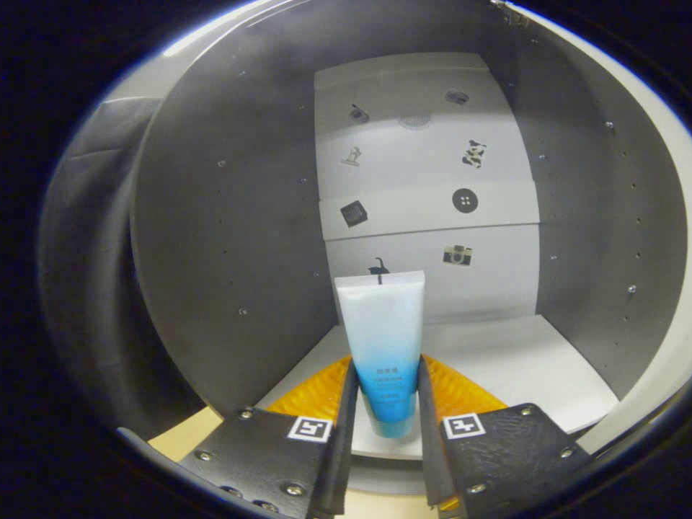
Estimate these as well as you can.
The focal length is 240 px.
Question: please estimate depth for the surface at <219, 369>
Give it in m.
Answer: 0.162

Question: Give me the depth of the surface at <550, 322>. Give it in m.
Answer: 0.236

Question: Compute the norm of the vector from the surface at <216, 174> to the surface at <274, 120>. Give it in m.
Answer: 0.155

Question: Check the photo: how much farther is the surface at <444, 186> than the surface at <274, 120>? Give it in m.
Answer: 0.058

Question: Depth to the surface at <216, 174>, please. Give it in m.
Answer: 0.190

